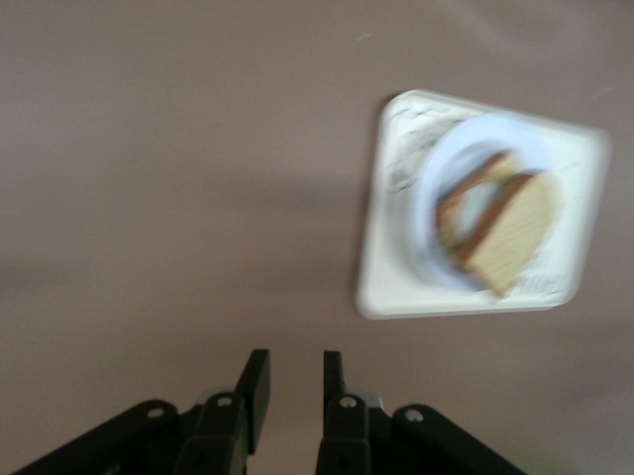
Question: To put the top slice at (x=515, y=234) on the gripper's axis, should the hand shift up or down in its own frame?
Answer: Up.

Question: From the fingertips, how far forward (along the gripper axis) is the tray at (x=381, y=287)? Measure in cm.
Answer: ~31.4 cm.

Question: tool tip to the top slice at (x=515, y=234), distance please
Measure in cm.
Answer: ~42.1 cm.

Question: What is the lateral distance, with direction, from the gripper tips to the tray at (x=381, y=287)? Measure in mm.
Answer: 87 mm to the right.

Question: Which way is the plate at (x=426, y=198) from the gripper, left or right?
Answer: Right.

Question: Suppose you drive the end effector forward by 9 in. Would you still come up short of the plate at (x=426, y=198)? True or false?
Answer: True.

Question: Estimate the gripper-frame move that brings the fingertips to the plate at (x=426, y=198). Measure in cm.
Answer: 14.2 cm to the right, 8.8 cm up, 32.4 cm forward.

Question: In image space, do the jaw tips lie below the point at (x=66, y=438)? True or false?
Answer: False.

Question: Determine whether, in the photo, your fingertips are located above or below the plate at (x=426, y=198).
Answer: Below.

